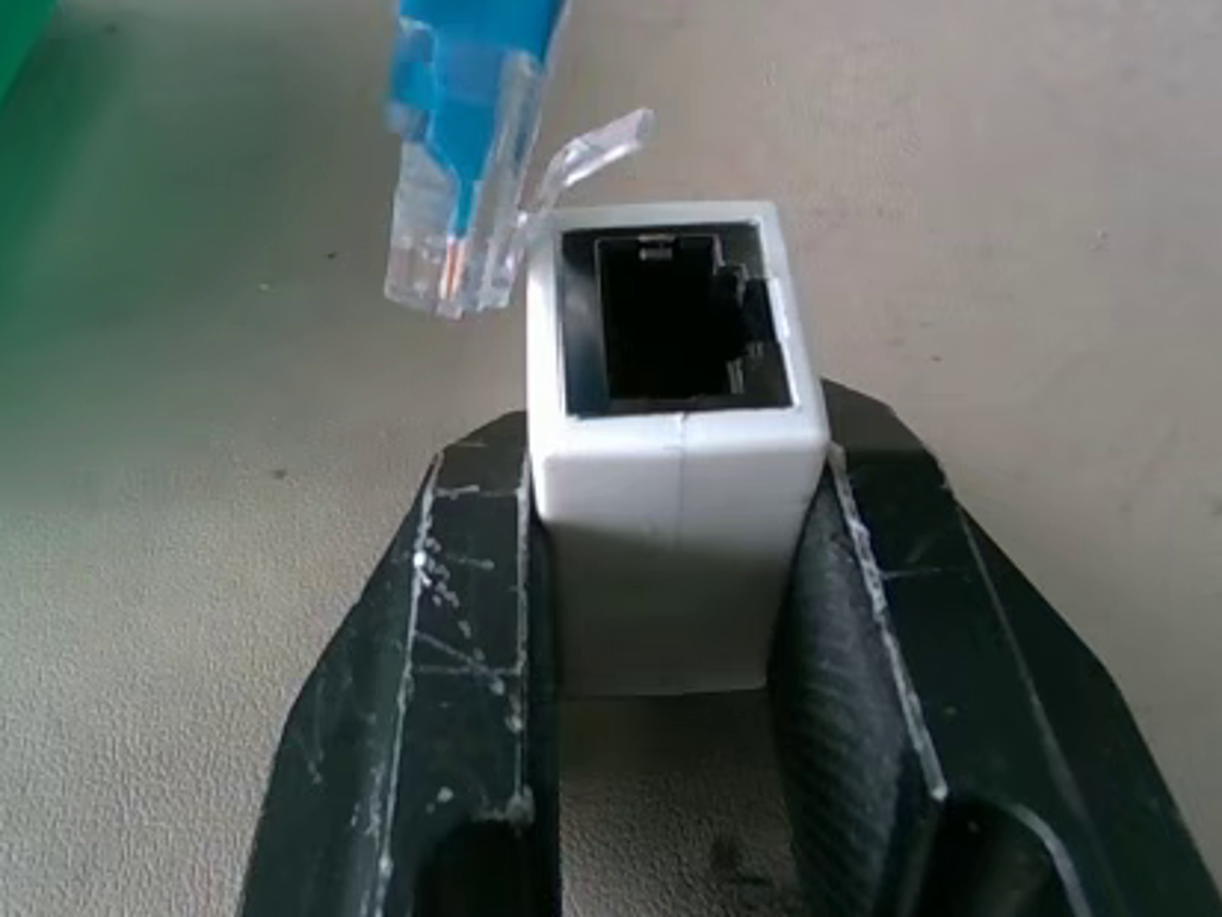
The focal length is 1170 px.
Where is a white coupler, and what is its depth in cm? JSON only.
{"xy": [667, 436], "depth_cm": 6.9}
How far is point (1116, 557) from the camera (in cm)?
9.8
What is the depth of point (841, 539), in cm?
6.8
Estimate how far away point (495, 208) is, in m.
0.065
